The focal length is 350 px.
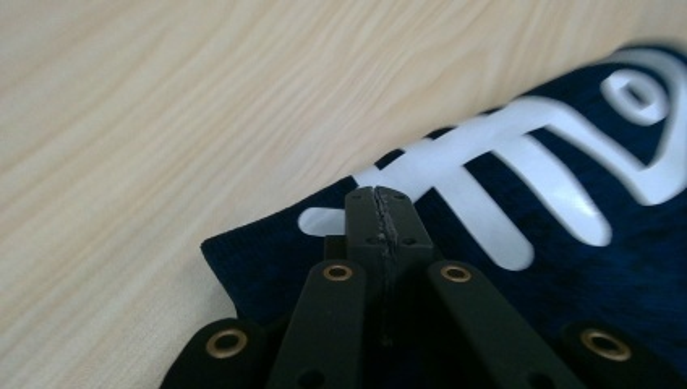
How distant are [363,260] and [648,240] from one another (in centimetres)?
12.0

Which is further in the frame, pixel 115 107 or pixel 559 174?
pixel 115 107

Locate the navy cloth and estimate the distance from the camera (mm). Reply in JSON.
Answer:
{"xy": [504, 268], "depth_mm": 116}

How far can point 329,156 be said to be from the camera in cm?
15.2

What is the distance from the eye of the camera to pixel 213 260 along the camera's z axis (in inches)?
4.43

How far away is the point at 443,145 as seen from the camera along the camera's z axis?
14.6 cm

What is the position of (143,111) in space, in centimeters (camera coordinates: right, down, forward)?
(-8.9, -3.7, 15.5)

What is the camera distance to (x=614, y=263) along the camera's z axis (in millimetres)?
123

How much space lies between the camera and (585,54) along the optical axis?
0.189 m

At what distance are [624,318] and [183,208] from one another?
0.521ft

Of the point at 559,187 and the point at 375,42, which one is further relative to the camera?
the point at 375,42

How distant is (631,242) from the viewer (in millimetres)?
129

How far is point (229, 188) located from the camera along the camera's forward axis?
14.2cm

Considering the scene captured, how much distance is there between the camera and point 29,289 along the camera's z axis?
0.401 feet

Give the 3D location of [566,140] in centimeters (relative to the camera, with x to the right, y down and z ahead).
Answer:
(9.2, -2.3, 14.4)

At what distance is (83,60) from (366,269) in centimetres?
17.3

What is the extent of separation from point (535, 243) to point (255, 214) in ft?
0.331

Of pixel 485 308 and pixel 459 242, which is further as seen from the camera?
pixel 459 242
